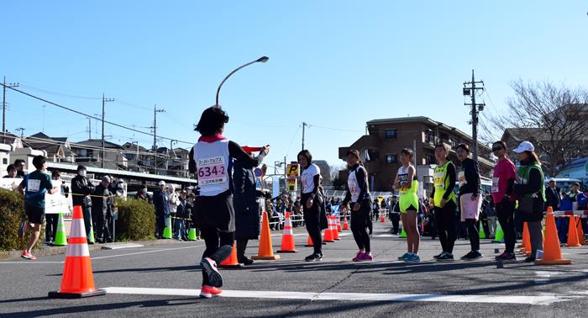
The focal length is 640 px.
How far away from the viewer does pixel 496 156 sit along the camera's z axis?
32.9 feet

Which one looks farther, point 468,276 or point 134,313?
point 468,276

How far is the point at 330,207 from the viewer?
35.5 m

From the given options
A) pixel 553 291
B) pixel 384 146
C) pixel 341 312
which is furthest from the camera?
pixel 384 146

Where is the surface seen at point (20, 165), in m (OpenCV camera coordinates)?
(-6.45, 0.15, 15.16)

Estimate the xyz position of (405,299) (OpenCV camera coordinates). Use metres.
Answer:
(0.96, 1.21, 5.54)

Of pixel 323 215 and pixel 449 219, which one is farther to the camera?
pixel 323 215

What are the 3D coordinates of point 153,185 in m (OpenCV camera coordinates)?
(-9.38, 1.76, 42.84)

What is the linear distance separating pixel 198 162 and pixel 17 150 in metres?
28.7

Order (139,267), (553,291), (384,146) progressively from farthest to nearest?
(384,146) → (139,267) → (553,291)

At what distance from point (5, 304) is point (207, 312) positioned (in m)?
1.93

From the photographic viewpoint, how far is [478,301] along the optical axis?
5.39 m

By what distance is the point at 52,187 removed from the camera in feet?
37.3

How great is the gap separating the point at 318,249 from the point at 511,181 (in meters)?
3.17

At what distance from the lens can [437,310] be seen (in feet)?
16.5

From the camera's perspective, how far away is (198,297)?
5.82 metres

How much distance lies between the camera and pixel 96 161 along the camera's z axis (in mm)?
55688

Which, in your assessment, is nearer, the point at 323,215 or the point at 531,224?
the point at 531,224

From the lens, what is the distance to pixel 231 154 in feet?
19.9

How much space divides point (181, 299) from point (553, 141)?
42.6 metres

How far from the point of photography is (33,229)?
11.2 meters

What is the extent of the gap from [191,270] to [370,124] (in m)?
70.0

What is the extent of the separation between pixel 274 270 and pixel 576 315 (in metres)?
4.27
